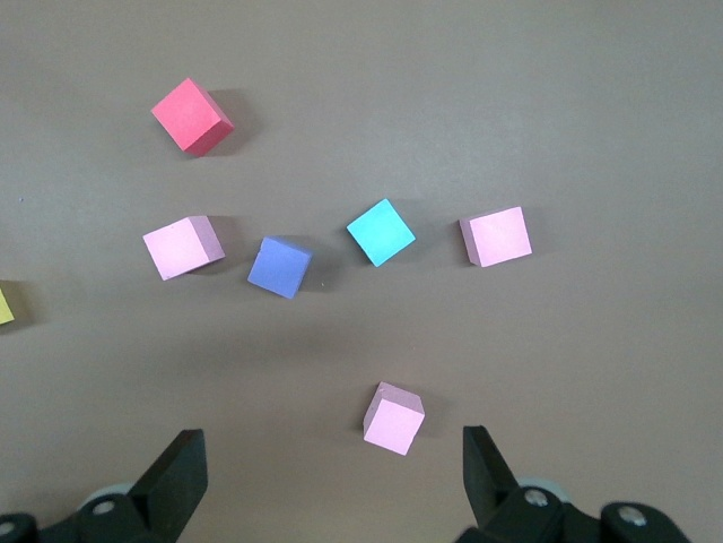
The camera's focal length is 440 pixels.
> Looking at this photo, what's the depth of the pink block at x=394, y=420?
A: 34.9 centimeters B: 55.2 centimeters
B
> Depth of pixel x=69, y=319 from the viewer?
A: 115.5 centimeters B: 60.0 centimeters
B
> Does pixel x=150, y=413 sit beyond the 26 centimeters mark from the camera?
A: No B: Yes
B
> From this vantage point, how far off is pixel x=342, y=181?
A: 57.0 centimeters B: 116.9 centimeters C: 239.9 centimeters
A
